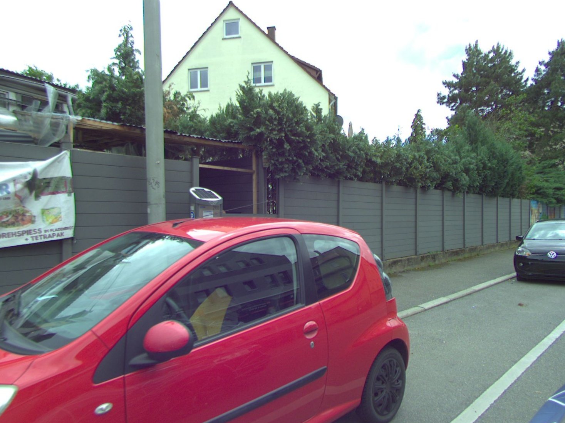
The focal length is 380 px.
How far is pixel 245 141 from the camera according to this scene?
6.41 meters

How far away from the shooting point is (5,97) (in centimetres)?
587

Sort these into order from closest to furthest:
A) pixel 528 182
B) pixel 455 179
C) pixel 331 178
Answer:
pixel 331 178
pixel 455 179
pixel 528 182

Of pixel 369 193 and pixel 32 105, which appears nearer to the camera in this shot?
pixel 32 105

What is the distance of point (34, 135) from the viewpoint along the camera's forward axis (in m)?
5.37

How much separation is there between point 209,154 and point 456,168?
7.86m

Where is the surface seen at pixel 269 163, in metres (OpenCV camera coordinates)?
(-0.22, -0.77, 6.39)

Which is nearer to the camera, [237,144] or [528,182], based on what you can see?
[237,144]

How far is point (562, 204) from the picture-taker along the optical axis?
24.8 meters

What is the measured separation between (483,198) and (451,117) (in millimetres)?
12332

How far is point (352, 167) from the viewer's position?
26.9 ft

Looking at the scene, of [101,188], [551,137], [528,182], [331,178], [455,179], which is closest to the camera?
[101,188]

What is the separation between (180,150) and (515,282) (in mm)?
8082

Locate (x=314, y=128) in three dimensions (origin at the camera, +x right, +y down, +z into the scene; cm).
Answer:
(56, -141, 680)

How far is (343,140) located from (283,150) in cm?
179

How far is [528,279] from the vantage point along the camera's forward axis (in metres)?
9.40

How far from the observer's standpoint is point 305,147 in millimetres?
6788

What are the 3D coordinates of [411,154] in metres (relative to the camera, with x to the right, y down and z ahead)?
(3.34, -1.43, 10.20)

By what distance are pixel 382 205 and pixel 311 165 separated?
3.22 meters

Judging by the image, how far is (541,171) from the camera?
2306cm

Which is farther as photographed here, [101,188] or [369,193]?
[369,193]

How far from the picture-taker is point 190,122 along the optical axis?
7.30 meters

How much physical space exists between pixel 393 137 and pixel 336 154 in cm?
378
